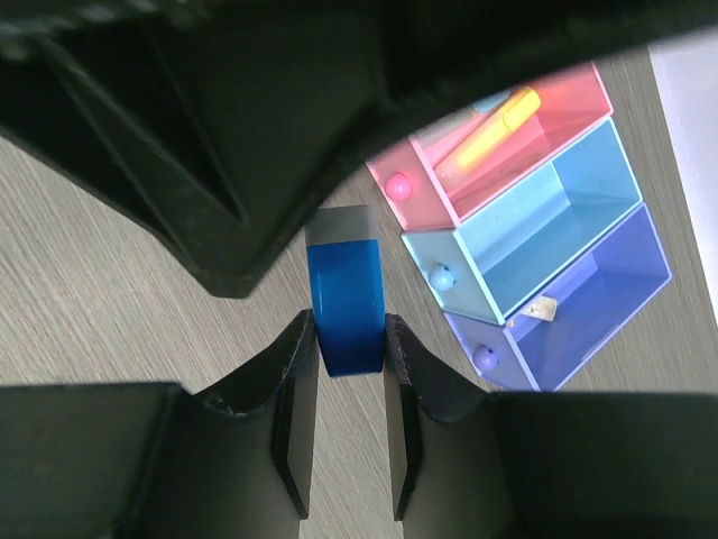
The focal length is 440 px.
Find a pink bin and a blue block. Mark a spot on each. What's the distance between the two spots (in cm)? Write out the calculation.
Pink bin: pixel (574, 100), depth ≈ 34.5 cm
Blue block: pixel (342, 244), depth ≈ 12.6 cm
Difference in the image plane ≈ 21.6 cm
Depth difference = 34.5 - 12.6 = 21.9 cm
Straight-line distance = √(difference in the image plane² + depth difference²) = √(21.6² + 21.9²) = 30.8 cm
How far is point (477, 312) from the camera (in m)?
0.31
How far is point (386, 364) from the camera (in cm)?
13.4
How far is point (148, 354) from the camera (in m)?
0.29
